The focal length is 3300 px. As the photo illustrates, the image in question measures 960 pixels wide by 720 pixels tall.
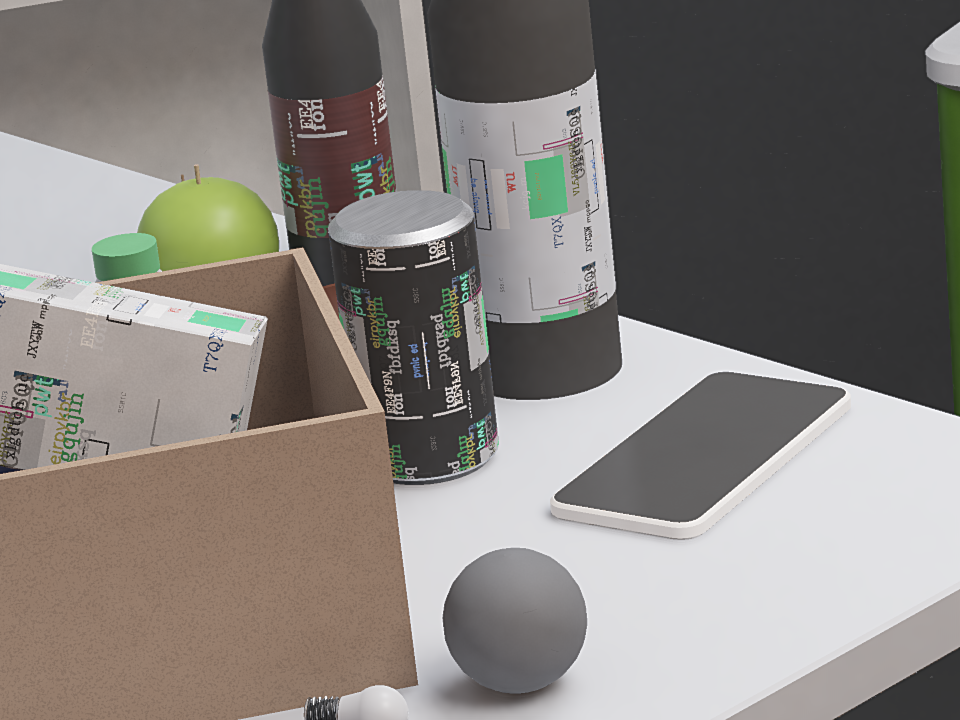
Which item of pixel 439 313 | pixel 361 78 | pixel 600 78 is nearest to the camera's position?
pixel 439 313

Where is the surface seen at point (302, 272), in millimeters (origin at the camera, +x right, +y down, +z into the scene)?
(-77, -38, 1431)

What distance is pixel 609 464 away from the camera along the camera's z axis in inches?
58.39

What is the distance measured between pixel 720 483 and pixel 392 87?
130.9 centimetres

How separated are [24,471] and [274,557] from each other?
10.4cm

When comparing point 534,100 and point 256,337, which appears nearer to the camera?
point 256,337

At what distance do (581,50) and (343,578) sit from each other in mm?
345

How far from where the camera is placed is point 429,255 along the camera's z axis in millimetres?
1460

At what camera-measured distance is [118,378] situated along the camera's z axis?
51.41 inches

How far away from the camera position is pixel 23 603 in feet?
4.181

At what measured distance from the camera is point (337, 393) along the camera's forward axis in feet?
4.519

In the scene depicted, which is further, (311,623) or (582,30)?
(582,30)

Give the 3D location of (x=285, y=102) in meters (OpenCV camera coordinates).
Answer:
(-0.100, -0.132, 1.686)

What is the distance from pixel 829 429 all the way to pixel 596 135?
7.05 inches

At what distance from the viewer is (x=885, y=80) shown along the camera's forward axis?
4.085 m

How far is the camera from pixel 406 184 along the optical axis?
2.738 meters

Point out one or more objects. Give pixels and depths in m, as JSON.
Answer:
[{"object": "can", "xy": [419, 328], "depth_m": 1.470}, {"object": "ball", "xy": [514, 620], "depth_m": 1.275}]

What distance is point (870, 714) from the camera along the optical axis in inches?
102.33
